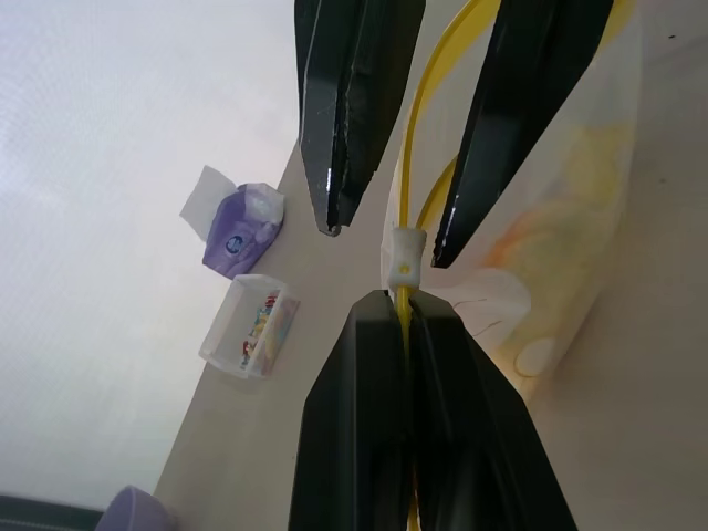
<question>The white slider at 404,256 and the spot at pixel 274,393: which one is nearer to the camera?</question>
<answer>the white slider at 404,256</answer>
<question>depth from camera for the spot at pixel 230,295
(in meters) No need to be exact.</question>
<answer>Roughly 0.51 meters from the viewpoint.</answer>
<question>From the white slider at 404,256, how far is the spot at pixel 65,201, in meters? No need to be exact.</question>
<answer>Around 0.80 meters.</answer>
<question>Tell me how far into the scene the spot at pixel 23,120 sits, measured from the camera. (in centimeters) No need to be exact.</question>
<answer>Depth: 69 centimeters.</answer>
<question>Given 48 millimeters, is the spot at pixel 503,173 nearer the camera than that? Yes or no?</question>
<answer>No</answer>
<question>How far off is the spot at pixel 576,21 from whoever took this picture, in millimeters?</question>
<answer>Maybe 67 millimeters.</answer>
